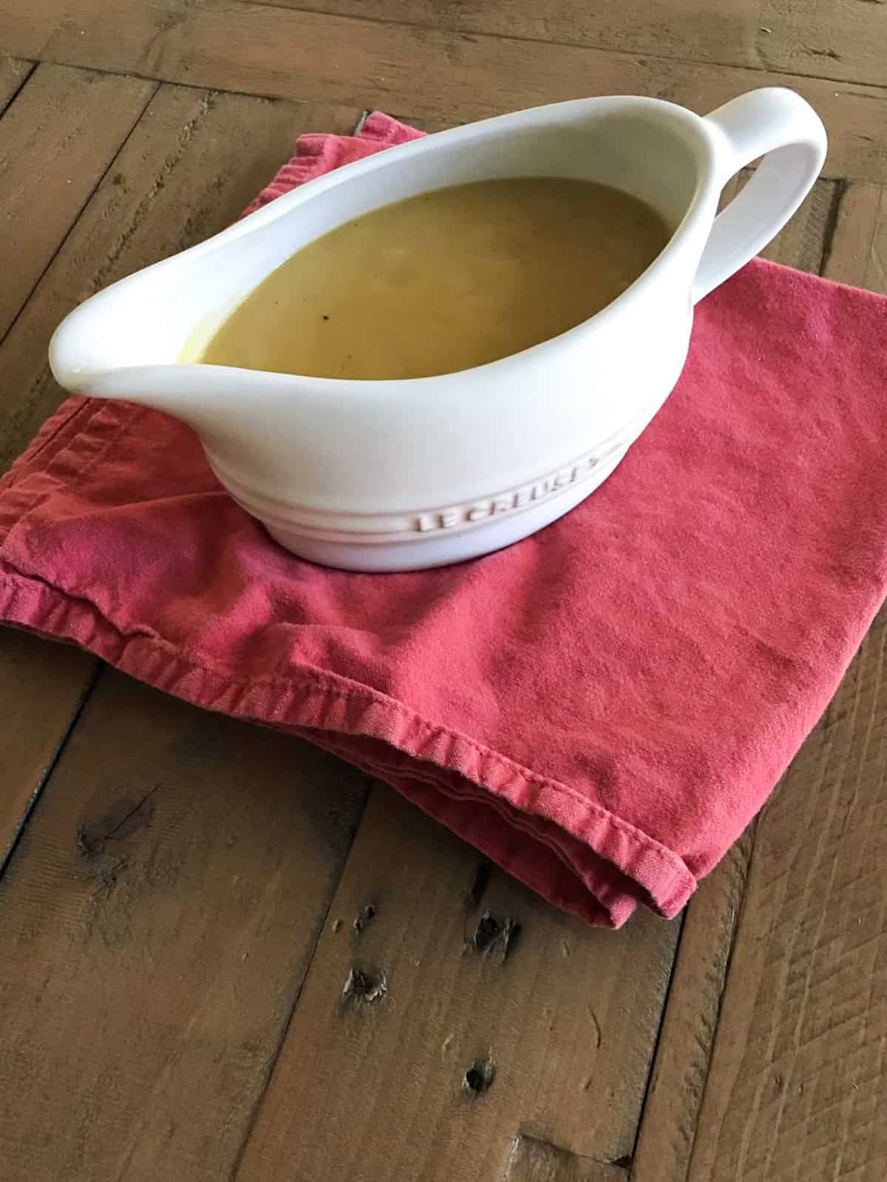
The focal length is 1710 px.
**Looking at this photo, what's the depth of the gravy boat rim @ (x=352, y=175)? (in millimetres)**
Depth: 473 millimetres.

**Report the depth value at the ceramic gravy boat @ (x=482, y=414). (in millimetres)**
Depth: 417 millimetres.

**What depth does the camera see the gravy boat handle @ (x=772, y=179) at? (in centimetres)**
47.7 centimetres.

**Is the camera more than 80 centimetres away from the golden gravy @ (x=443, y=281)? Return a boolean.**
false

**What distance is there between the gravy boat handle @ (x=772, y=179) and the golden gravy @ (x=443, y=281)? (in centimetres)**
roughly 9.7 centimetres

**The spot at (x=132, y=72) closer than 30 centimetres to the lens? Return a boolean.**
false

